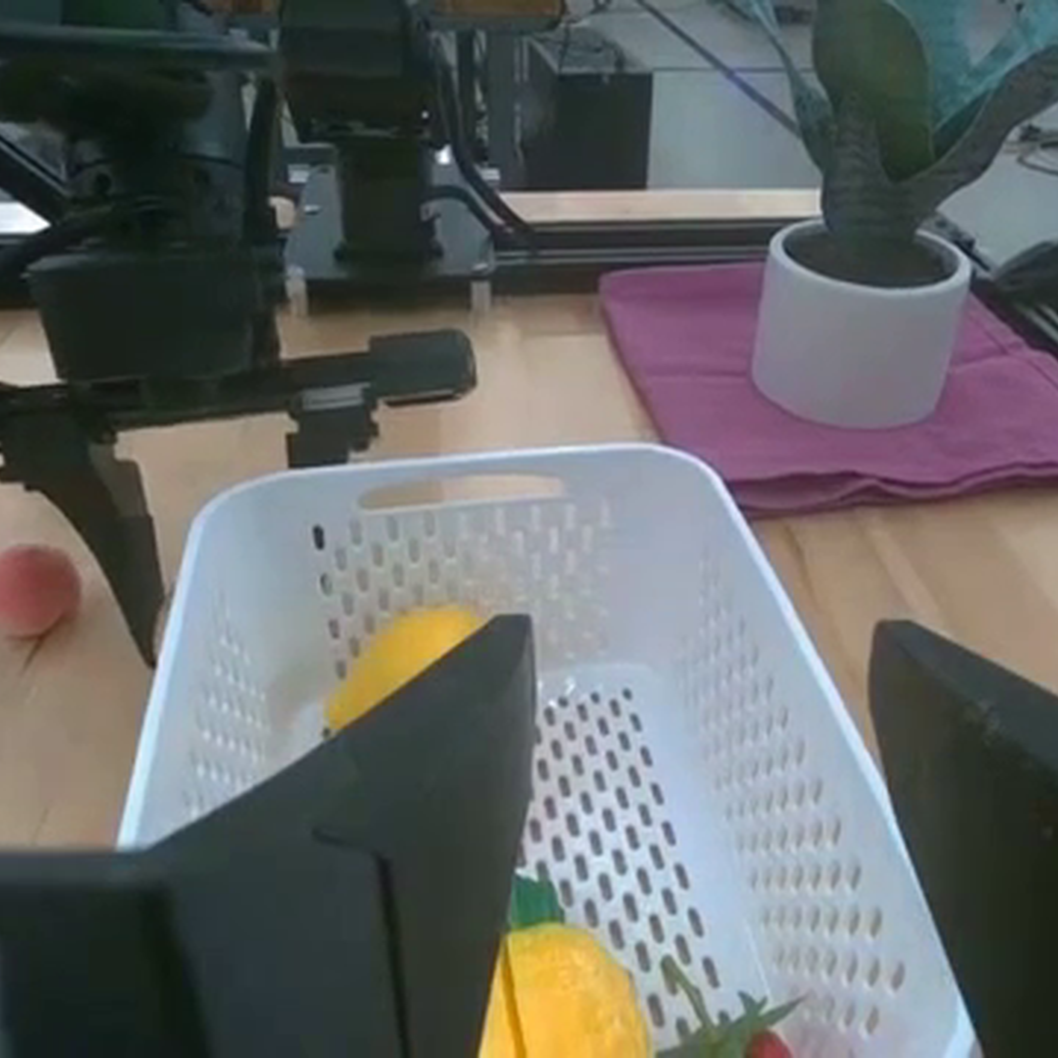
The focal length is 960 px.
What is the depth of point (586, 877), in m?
0.27
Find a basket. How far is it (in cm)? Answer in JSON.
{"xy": [712, 836], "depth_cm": 28.3}
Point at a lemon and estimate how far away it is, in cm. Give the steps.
Location: (418, 636)
Endpoints: (327, 706), (459, 608)
Span in the image = √((459 - 327)² + (706 - 608)²) = 164 px
Real span ≈ 5.2 cm
Depth = focal length × real span / span in the image = 960 × 5.2 / 164 = 30.4 cm
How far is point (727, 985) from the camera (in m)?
0.25
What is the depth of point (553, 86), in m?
2.29
